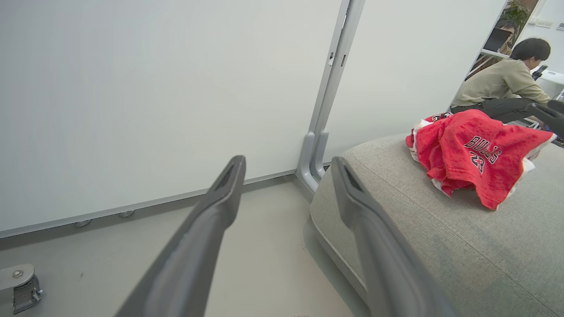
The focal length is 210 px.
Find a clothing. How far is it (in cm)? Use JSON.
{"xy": [474, 153], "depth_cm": 35.6}
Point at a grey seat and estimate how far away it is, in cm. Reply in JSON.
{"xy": [490, 252], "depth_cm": 30.2}
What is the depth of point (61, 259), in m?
0.492
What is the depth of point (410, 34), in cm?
73.7
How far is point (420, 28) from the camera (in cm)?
74.0
